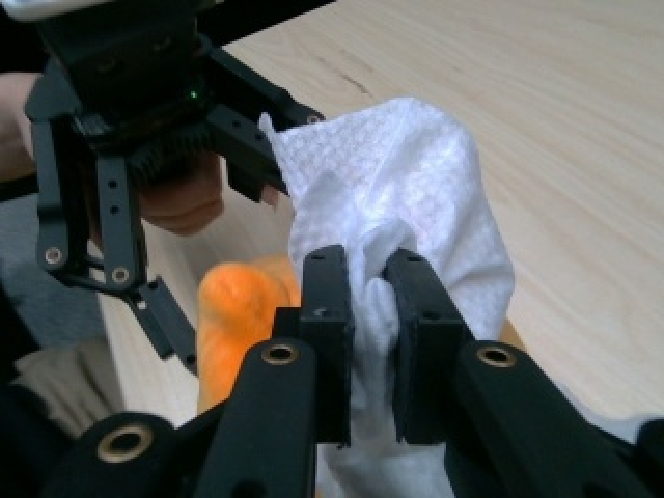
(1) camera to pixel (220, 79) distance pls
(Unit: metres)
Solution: About 0.181 metres.
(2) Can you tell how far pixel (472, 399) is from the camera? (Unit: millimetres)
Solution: It's 61 millimetres away.
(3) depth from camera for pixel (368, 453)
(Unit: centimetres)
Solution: Roughly 9.0 centimetres from the viewpoint.
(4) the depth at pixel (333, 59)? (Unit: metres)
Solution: Roughly 0.453 metres.
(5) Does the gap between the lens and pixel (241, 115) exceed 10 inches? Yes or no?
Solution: no
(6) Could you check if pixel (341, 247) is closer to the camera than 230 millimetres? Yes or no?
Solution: yes
